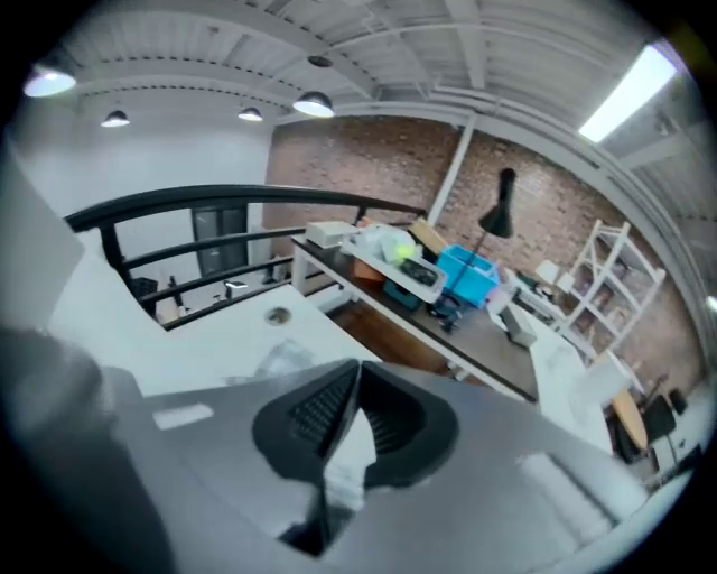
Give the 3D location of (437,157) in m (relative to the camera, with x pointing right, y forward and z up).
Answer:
(1.153, 2.085, 1.833)

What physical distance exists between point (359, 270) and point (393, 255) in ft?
0.469

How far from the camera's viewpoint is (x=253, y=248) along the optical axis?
544.3cm

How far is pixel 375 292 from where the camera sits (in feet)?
1.974

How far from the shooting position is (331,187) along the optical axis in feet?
11.296

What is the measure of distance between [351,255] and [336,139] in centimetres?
368.7

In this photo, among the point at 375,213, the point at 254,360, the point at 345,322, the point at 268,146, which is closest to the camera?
the point at 254,360

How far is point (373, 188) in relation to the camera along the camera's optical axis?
2864 millimetres

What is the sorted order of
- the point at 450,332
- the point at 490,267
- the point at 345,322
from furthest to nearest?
the point at 345,322 → the point at 490,267 → the point at 450,332

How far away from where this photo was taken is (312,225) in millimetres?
778

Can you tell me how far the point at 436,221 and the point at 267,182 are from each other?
5822mm

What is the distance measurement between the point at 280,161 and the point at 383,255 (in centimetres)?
580.8

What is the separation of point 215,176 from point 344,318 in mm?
5843

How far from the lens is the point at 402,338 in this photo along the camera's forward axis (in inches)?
59.50

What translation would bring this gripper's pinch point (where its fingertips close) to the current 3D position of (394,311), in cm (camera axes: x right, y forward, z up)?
(12.1, 44.5, -5.2)

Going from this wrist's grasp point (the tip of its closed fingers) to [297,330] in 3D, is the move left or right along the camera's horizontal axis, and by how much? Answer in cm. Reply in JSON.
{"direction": "left", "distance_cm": 13.5}

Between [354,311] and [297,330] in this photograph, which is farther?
[354,311]

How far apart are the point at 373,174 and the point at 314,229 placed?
2.658 metres

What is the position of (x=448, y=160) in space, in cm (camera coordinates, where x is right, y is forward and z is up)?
(128.6, 200.7, 173.6)

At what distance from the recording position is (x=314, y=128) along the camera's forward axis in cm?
328.4

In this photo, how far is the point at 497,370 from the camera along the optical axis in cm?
39.9

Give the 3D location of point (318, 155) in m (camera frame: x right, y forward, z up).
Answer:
(-0.993, 3.419, 2.946)

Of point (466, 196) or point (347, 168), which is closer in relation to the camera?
point (466, 196)

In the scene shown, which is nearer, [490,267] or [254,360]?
[254,360]

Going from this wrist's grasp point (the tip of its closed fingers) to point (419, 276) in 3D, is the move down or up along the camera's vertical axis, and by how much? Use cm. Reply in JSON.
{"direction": "up", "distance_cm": 6.4}

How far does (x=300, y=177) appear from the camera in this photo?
3965 mm

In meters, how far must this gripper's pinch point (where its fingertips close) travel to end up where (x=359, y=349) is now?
0.272
